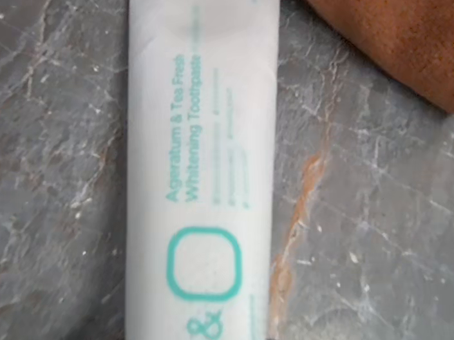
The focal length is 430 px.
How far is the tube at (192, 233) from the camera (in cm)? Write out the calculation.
Physical size ≈ 3.3 cm
Edge pixels: (126, 232), (270, 235)
Apparent size = √((270 - 126)² + (235 - 232)²) = 144 px
Depth = focal length × physical size / apparent size = 430 × 3.3 / 144 = 9.9 cm
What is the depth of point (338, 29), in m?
0.140
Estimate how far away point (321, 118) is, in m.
0.135
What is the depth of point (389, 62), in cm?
13.7
